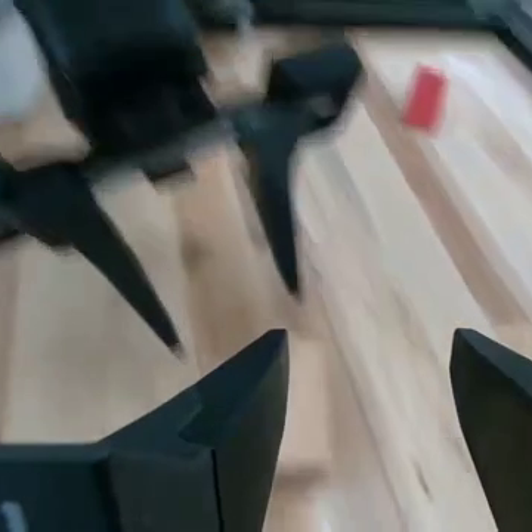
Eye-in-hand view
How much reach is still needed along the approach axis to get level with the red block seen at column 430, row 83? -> 0.364m.
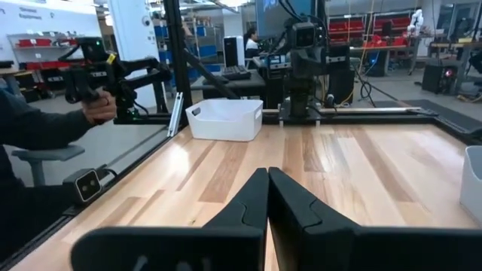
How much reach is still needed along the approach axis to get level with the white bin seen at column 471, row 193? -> 0.193m.
